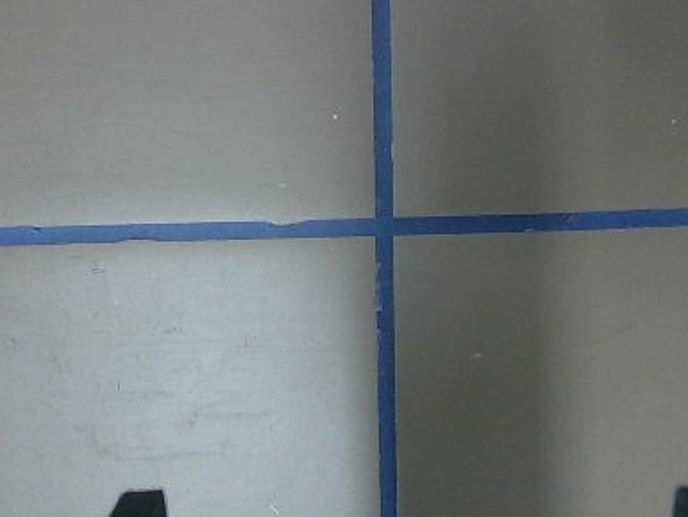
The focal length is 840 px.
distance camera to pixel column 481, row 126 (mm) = 450
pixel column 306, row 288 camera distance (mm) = 461
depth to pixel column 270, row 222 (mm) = 457
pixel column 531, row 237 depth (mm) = 457
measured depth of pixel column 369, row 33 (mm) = 445
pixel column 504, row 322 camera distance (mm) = 462
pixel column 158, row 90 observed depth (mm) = 450
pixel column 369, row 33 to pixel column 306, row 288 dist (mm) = 139
